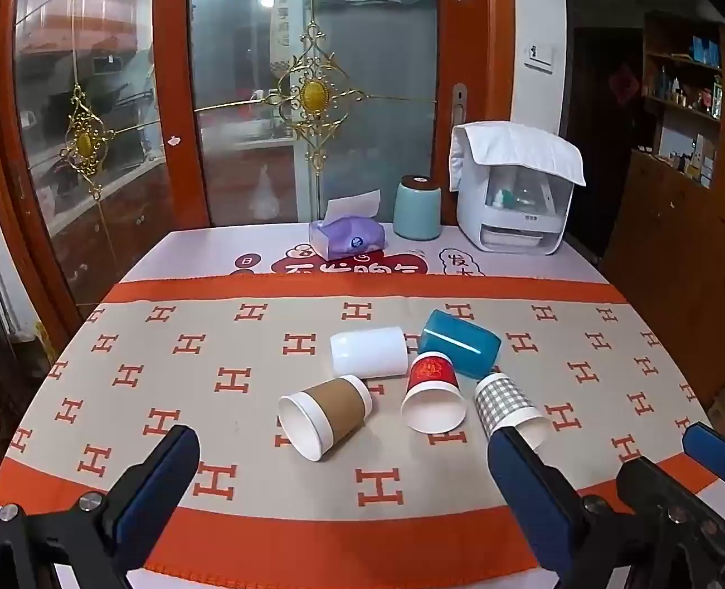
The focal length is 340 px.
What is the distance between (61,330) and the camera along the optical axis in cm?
97.2

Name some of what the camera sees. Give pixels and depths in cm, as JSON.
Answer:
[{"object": "tablecloth", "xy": [129, 378], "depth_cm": 40.3}, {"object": "brown-sleeved paper cup", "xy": [325, 413], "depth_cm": 31.5}, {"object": "white cup", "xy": [369, 352], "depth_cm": 40.7}, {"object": "teal canister", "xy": [416, 208], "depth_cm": 74.6}, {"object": "white appliance", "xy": [514, 205], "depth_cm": 69.7}, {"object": "blue plastic cup", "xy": [461, 350], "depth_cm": 42.2}]

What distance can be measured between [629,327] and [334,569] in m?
0.686

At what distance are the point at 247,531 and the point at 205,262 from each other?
573 mm

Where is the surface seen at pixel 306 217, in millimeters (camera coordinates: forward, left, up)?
(907, 148, 210)

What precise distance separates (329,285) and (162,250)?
0.464m

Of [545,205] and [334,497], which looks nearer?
[334,497]

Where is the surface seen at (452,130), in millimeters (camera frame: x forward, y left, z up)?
(742, -220, 398)

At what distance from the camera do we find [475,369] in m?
0.422

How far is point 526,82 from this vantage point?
68.2cm

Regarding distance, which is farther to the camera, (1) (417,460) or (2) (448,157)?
(2) (448,157)

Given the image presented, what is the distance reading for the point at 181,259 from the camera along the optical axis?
69.9cm

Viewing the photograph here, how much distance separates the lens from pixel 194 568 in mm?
212

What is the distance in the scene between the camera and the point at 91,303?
43.59 inches

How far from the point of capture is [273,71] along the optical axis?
2.216ft

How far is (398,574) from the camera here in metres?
0.229

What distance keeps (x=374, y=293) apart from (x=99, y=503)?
0.554 meters

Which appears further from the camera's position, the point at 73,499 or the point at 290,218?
the point at 290,218
